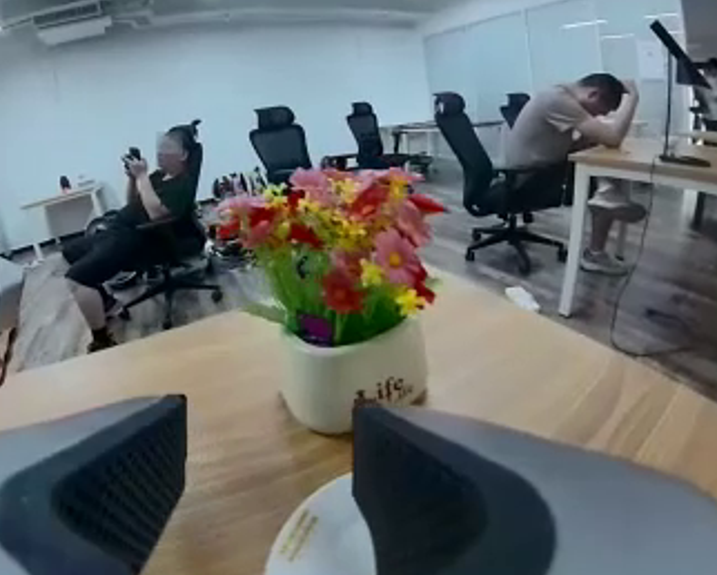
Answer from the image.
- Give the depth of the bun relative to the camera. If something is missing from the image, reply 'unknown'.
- unknown
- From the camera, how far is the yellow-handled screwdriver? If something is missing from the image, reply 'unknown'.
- unknown
- Tell me the distance between the camera and the flower pot. If something is missing from the image, reply 'unknown'.
- about 0.24 m
